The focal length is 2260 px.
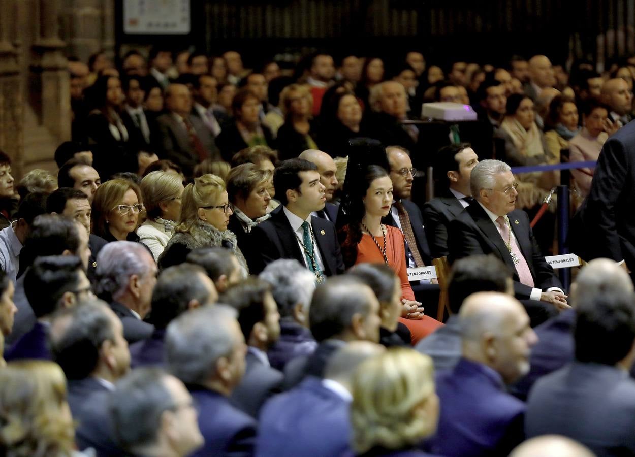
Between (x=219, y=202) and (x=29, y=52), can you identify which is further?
(x=29, y=52)

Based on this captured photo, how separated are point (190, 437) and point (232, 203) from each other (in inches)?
262

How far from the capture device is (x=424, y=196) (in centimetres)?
1592

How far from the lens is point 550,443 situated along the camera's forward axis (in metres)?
4.53

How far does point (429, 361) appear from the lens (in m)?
5.41

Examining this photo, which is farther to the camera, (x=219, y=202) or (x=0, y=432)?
(x=219, y=202)

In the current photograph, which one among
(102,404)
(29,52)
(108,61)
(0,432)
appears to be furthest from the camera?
(108,61)

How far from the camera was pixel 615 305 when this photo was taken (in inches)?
234

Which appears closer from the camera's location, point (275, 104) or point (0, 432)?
point (0, 432)

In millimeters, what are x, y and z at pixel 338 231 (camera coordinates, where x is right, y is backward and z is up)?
(111, -11875, -15)

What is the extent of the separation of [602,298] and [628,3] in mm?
22612

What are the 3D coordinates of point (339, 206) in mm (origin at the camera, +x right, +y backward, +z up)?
(119, -12492, 119)

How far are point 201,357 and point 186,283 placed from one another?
150 cm

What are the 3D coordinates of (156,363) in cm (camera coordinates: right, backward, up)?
(-52, -734, -44)

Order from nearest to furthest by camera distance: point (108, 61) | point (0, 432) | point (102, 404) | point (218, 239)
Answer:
point (0, 432)
point (102, 404)
point (218, 239)
point (108, 61)

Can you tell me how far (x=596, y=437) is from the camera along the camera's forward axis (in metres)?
5.71

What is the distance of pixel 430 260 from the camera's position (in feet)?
42.0

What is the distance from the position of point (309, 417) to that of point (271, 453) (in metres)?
0.14

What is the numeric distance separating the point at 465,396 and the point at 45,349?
185 centimetres

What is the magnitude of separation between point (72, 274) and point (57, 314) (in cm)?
130

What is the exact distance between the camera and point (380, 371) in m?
5.14

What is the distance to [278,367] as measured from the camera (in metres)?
7.70

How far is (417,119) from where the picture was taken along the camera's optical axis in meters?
19.1
